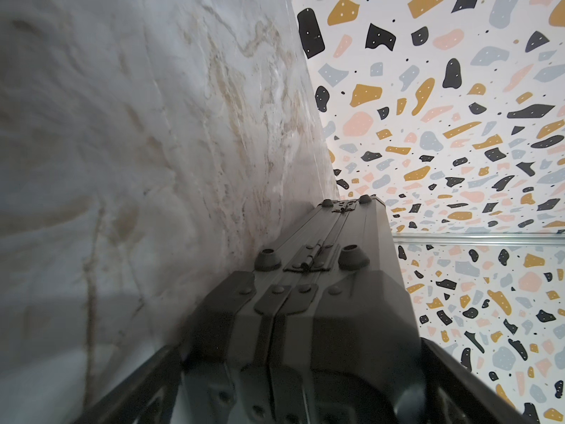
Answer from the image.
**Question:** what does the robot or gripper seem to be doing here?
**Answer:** it seems to be reaching for or gripping a hard case on a marbled surface.

**Question:** Please tell me the depth of the point at (533,395) as seen from the camera.
**Answer:** around 56.7 centimetres

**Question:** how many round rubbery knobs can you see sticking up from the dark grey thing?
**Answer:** four of them

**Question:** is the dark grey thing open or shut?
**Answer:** it's shut

**Question:** I need to know: is the point at (519,274) nearer the camera than the case at pixel (331,257) is? Write 1 for yes and 0 for no.
**Answer:** 0

**Question:** Of the two, the point at (160,13) and the point at (397,200), which one is farther back?
**Answer:** the point at (397,200)

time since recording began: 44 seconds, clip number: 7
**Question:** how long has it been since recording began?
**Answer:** it's been 44 seconds since recording began.

